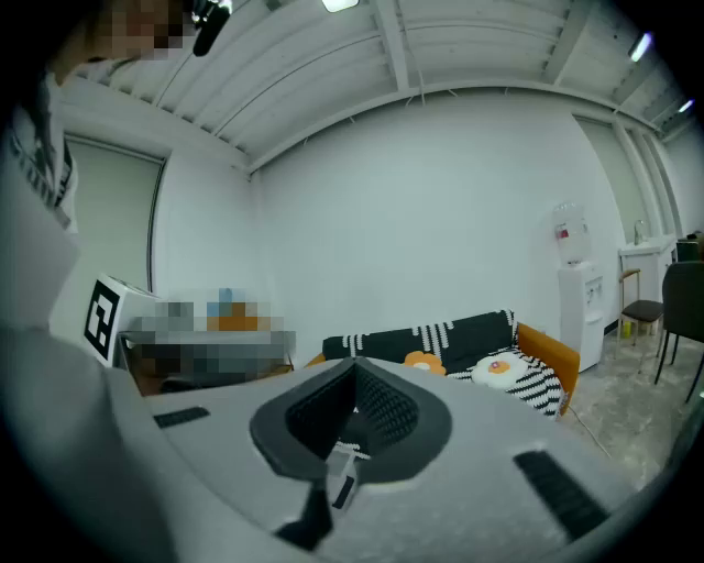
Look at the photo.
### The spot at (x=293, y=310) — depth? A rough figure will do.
Approx. 160 cm.

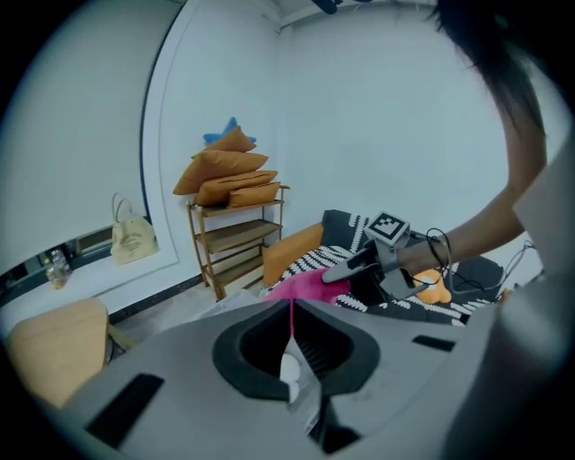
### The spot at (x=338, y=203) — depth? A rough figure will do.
Approx. 100 cm.

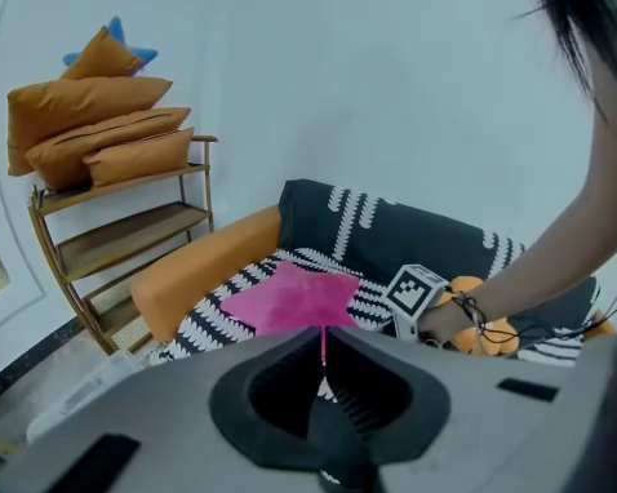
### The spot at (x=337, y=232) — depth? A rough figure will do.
Approx. 72 cm.

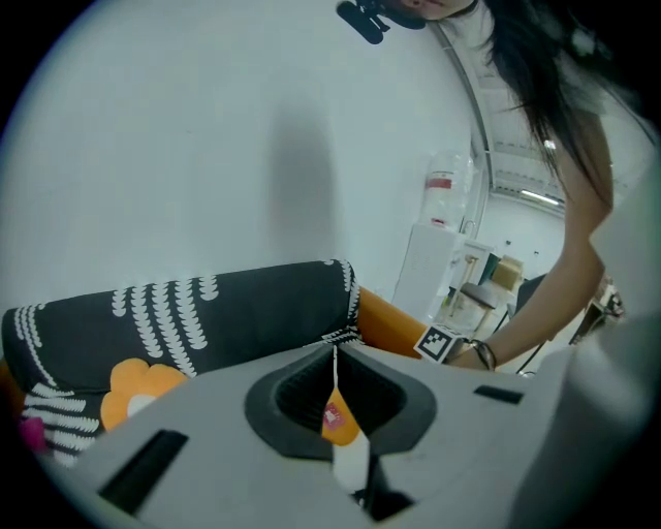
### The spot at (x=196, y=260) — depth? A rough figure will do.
Approx. 34 cm.

